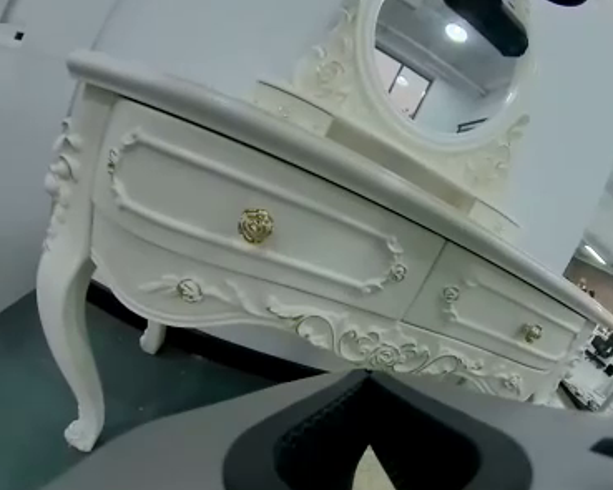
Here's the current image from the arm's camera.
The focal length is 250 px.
[request] Tell me the distance between the camera and the spot at (220,288). I need it in cm.
[reply] 27 cm.
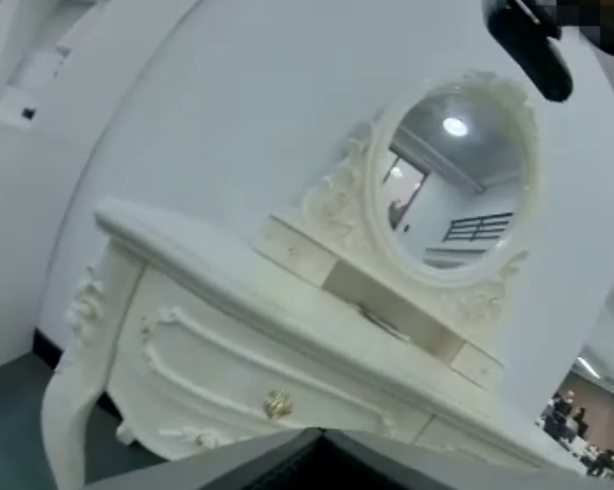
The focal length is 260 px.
[request] Tell me the distance between the camera and the spot at (419,241). I need it in cm.
[reply] 71 cm.
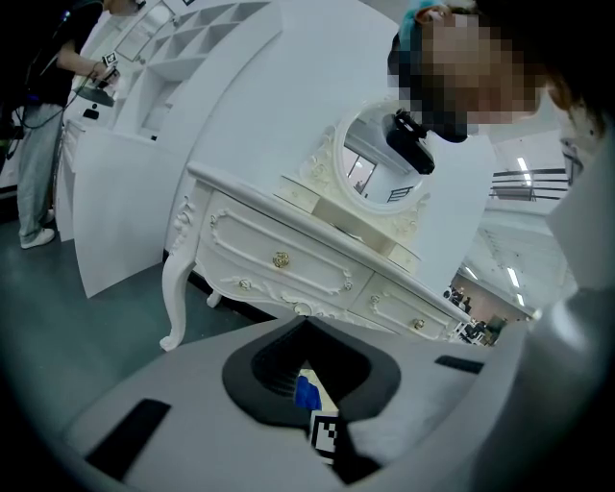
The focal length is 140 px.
[request] Tell me the distance between the camera and the spot at (341,261). I need it in cm.
[reply] 30 cm.
